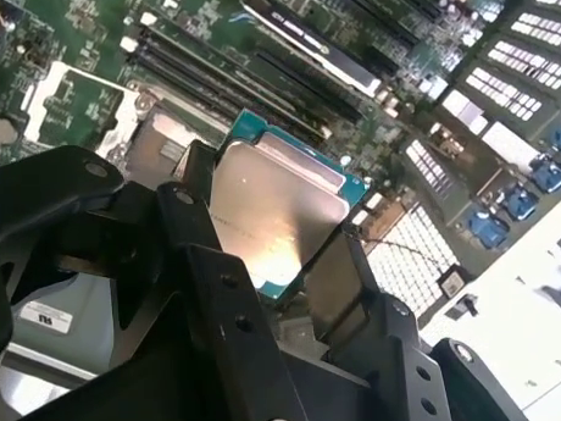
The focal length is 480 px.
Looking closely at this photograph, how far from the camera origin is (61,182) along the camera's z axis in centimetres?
9.2

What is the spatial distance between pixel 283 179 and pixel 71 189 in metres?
0.060

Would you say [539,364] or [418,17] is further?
[539,364]

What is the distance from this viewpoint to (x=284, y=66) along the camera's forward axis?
0.335 m

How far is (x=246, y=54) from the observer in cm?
33.2

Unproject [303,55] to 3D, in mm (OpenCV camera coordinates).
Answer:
(12, -84, 265)

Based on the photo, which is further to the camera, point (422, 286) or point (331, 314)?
point (422, 286)

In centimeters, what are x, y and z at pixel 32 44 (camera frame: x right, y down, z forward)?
(-16.7, -11.1, 31.5)

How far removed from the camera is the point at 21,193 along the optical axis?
0.084 m

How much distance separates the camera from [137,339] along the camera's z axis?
0.311 ft

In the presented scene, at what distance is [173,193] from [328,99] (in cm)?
25.6

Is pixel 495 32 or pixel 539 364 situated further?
pixel 539 364

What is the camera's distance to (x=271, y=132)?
0.438ft

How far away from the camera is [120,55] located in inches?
12.82

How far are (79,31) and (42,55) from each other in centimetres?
3.0

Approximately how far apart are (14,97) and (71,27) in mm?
68

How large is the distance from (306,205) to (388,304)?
3.8cm

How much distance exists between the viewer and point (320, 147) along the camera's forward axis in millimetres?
358

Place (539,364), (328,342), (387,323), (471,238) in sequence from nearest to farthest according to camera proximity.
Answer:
(387,323), (328,342), (471,238), (539,364)

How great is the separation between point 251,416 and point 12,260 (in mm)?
50

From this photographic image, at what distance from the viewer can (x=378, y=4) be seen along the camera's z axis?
1.058ft

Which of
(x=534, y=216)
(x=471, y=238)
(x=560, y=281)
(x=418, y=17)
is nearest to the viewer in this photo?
(x=534, y=216)

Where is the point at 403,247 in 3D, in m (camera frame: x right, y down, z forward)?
(0.085, 0.026, 0.340)
